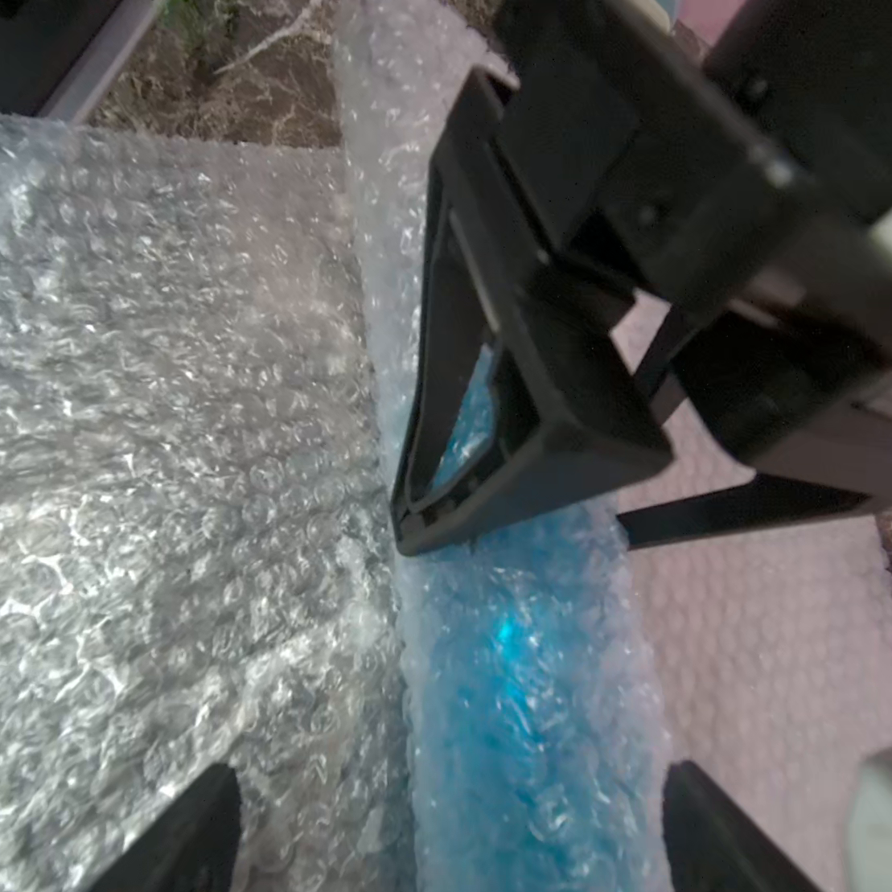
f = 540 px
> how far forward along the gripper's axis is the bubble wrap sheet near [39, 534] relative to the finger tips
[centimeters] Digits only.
4.7
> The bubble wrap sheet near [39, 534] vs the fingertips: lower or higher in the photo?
higher
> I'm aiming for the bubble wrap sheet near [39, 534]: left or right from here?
left
